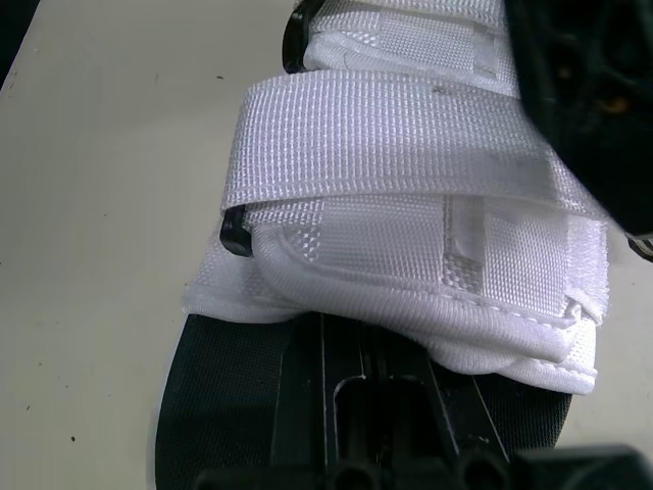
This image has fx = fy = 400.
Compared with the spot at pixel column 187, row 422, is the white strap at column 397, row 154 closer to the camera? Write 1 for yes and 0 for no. 1
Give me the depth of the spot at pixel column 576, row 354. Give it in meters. About 0.075 meters.
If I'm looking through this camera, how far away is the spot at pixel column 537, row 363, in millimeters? About 72 millimeters.
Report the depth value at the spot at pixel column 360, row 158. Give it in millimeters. About 65 millimeters.
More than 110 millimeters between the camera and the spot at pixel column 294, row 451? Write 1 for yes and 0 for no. 0
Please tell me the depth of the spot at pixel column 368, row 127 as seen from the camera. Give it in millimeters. About 68 millimeters.
